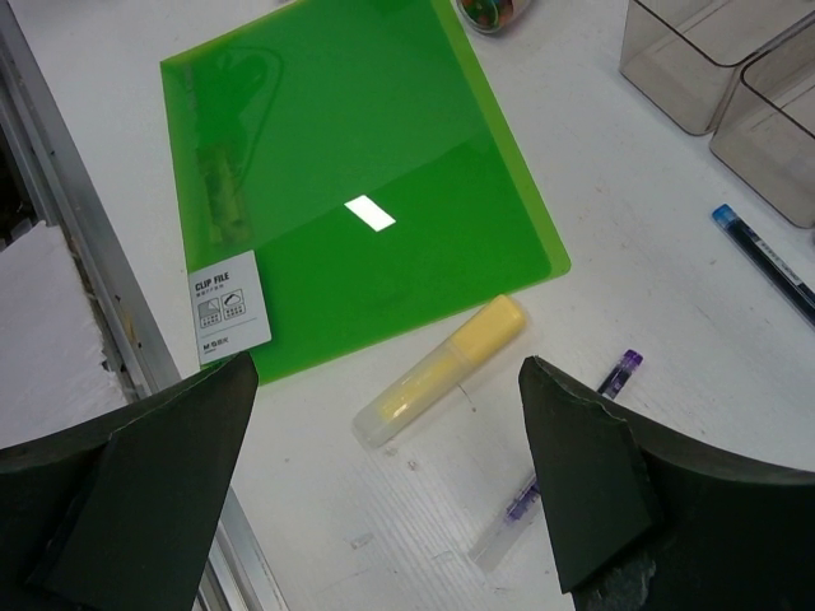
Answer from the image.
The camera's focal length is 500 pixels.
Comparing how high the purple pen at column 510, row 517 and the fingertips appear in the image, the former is lower.
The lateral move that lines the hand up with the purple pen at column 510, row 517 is 6.1 cm to the right.
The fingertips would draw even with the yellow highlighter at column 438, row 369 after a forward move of 7.5 cm.
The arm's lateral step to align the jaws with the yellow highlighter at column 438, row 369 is 2.3 cm to the right.
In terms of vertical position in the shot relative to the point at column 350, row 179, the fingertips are further down.
